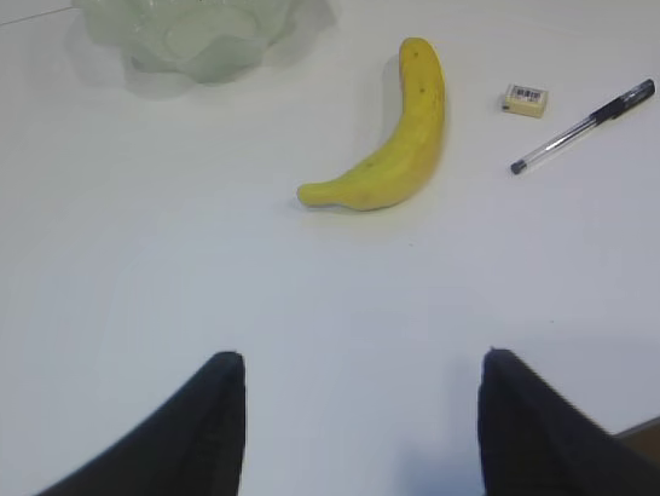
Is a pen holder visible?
No
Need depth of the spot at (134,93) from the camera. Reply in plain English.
535 mm.
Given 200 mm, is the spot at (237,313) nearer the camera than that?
No
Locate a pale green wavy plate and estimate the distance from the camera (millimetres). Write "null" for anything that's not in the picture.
(121,21), 589 mm
